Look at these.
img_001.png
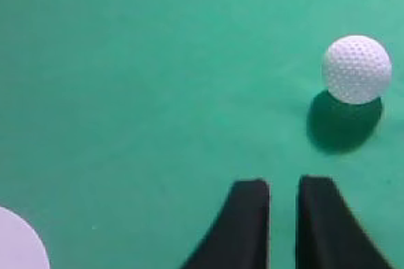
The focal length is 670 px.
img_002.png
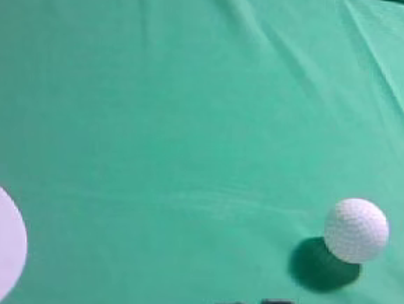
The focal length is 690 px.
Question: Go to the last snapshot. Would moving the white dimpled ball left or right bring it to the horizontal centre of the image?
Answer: left

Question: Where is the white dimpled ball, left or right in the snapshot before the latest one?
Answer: right

